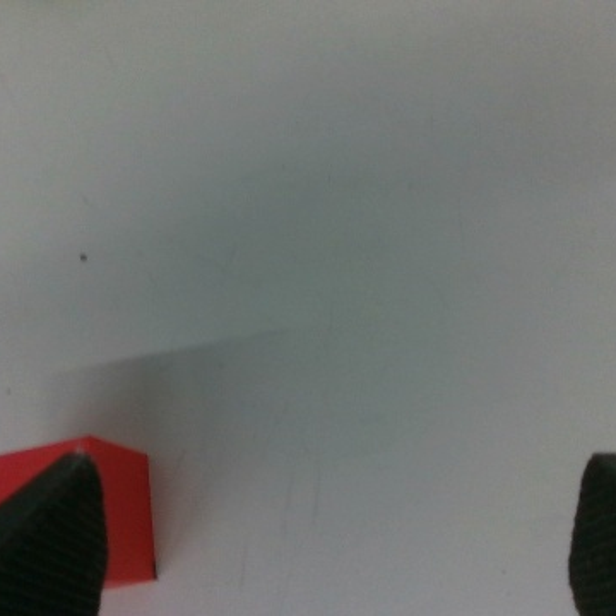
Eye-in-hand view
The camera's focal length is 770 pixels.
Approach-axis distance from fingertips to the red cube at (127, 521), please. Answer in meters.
It's 0.142 m.
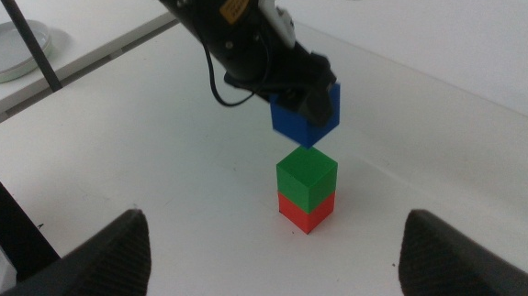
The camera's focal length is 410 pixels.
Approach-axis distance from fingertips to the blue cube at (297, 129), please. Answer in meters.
It's 0.270 m.
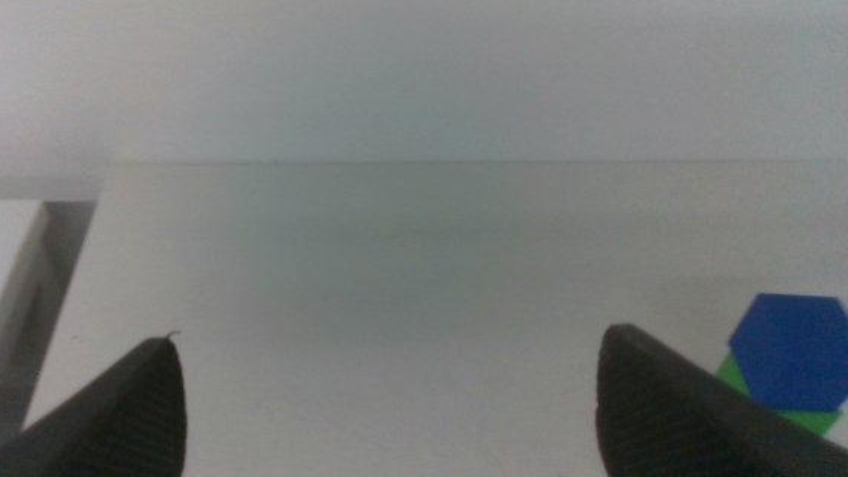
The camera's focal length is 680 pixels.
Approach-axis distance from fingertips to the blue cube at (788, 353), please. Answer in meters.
It's 0.225 m.
